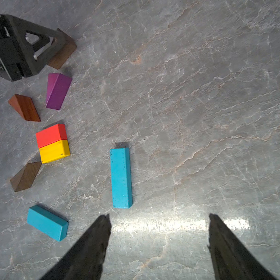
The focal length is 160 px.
**Ignore everything else; how wide is the upright teal bar at (120, 178)?**
1.3 in

